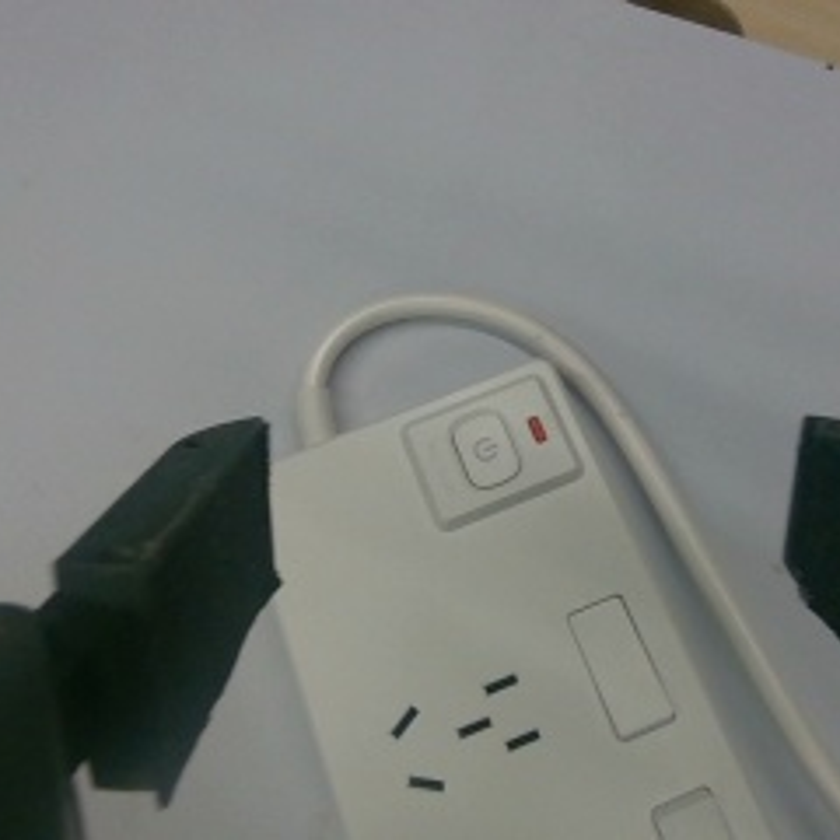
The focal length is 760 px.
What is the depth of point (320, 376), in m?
0.213
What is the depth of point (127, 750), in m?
0.070
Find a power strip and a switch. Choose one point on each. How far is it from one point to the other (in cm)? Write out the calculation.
Power strip: at (516, 722), depth: about 16.8 cm
Switch: at (481, 432), depth: about 18.7 cm
Difference in the image plane: about 6.4 cm
Depth difference = 18.7 - 16.8 = 1.9 cm
Total distance = sqrt(difference in the image plane^2 + depth difference^2) = sqrt(6.4^2 + 1.9^2) = 6.7 cm
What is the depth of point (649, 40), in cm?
25.4
